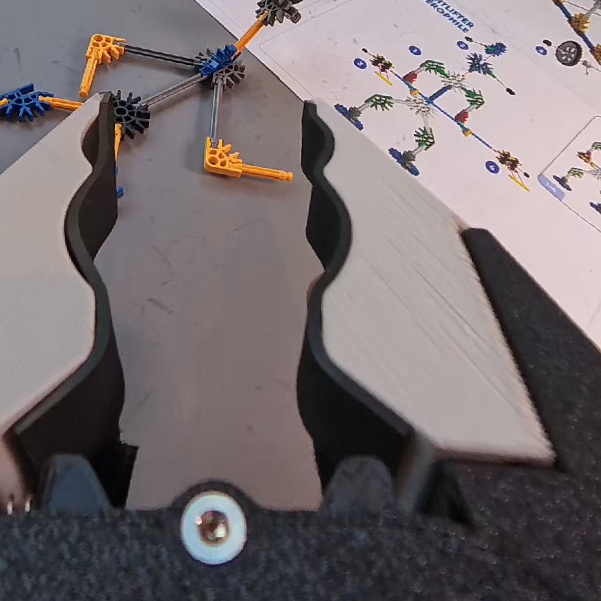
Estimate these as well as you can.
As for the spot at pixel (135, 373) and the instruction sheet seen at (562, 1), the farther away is the instruction sheet seen at (562, 1).
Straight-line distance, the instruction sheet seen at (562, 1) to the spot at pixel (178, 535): 0.365 meters.
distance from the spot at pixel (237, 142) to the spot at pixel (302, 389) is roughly 0.160 meters
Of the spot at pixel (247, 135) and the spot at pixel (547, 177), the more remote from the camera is the spot at pixel (547, 177).
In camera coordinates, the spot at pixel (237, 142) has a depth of 0.222 meters.
